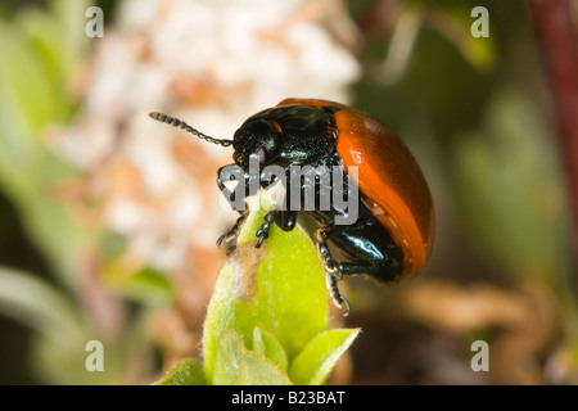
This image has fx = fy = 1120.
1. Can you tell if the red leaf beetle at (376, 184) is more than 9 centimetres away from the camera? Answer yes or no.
No.
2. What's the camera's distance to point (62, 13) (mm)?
62 millimetres.
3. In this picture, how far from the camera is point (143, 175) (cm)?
5.8 centimetres.
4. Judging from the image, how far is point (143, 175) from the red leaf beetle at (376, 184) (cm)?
1.6 centimetres.
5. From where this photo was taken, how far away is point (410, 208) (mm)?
46 millimetres.
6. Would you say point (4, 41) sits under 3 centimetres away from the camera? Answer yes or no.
No.
